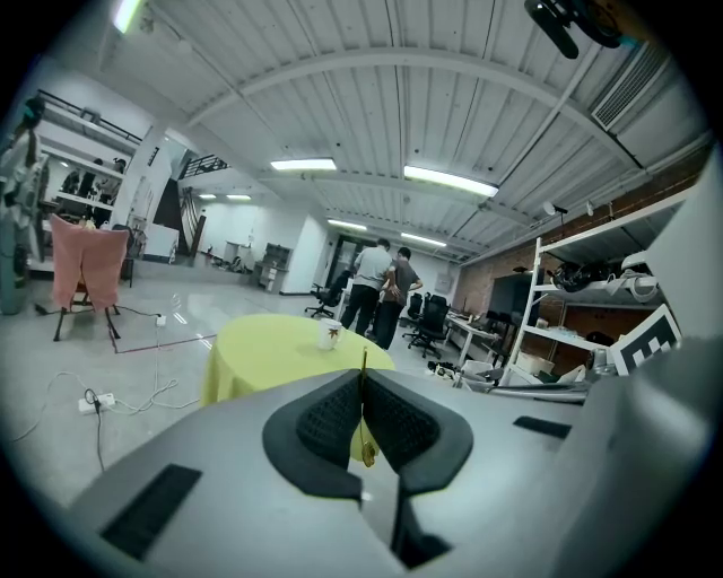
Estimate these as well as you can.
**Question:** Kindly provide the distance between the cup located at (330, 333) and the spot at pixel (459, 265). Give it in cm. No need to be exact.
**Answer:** about 601 cm

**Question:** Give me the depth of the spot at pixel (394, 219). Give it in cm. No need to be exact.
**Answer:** about 513 cm

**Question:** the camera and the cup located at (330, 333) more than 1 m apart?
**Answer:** no

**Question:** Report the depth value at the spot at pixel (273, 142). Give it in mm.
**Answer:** about 2562 mm

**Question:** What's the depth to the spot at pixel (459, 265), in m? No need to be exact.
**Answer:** about 5.40 m

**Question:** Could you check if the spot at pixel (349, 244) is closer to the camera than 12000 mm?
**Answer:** yes

